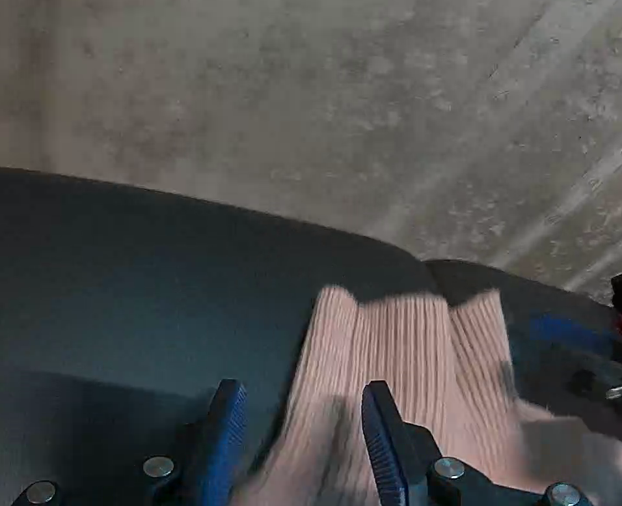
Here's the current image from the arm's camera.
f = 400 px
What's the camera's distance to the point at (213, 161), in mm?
I'd say 290 millimeters.
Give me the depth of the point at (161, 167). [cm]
Looks like 28.7 centimeters.
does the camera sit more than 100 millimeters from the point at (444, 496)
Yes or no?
No.
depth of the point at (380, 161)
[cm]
Depth: 31.1 centimeters.
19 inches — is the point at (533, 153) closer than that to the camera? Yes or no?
Yes.
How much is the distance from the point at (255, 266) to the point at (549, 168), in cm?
It's about 30.5 centimeters.
